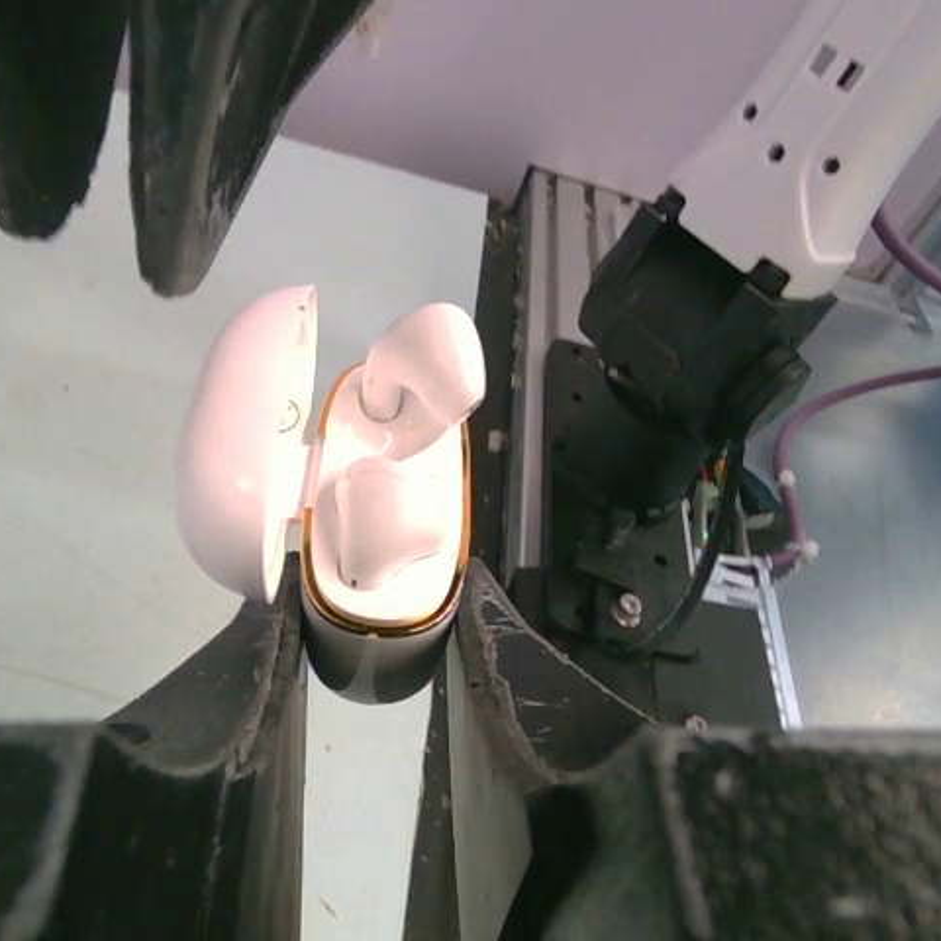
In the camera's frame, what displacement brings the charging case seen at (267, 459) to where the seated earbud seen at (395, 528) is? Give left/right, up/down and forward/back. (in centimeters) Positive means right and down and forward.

[1.5, 0.9, 0.7]

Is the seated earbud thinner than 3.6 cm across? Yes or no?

yes

